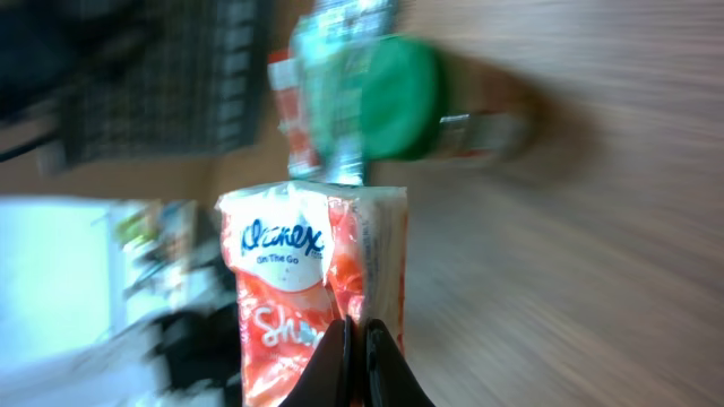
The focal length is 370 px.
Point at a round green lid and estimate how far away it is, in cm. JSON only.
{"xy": [403, 102], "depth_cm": 17.7}
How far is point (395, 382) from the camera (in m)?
0.062
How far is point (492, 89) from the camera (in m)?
0.197
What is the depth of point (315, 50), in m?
0.326
